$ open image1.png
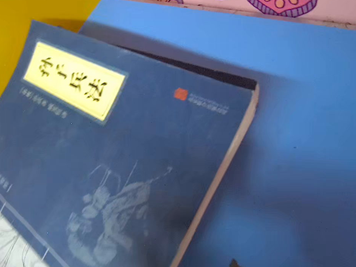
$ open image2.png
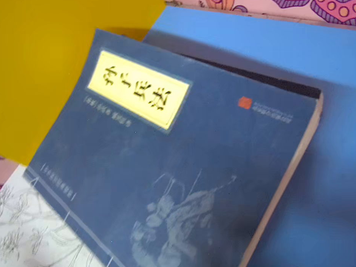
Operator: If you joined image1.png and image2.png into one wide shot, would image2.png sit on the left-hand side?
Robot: yes
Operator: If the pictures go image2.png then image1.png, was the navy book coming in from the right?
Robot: yes
